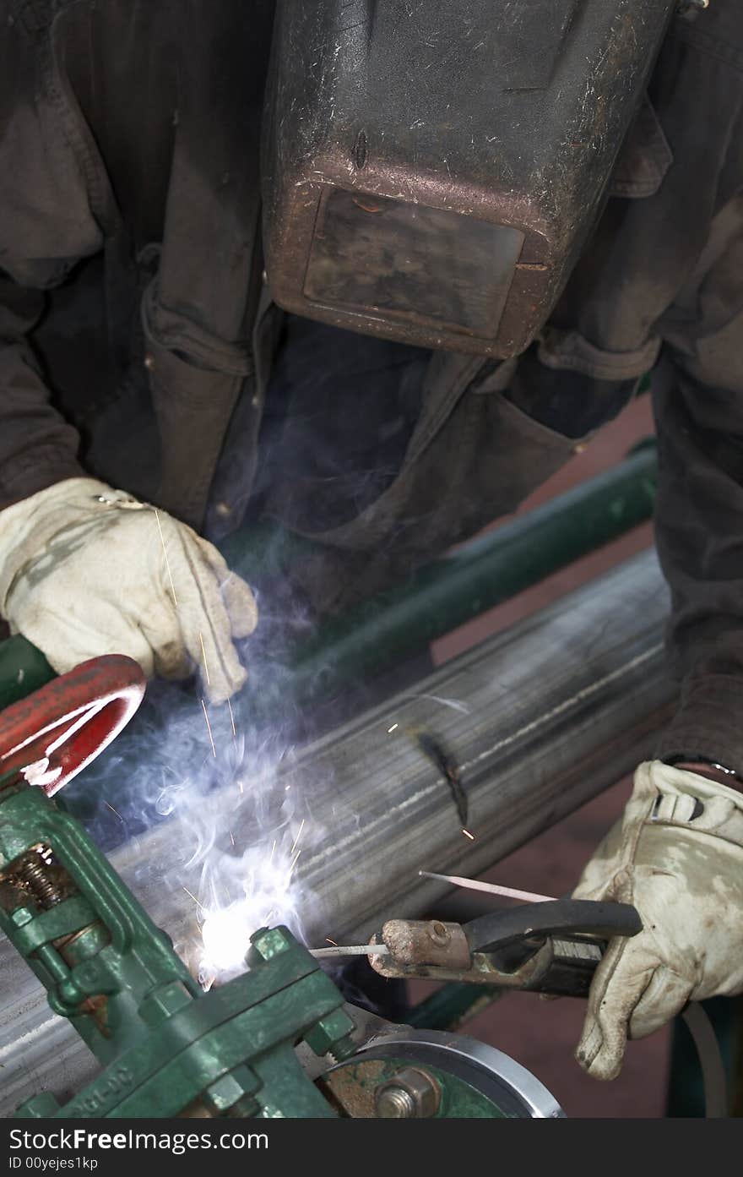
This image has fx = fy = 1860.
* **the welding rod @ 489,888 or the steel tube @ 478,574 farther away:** steel tube
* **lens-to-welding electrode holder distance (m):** 1.2
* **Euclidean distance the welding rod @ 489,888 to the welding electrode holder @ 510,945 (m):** 0.1
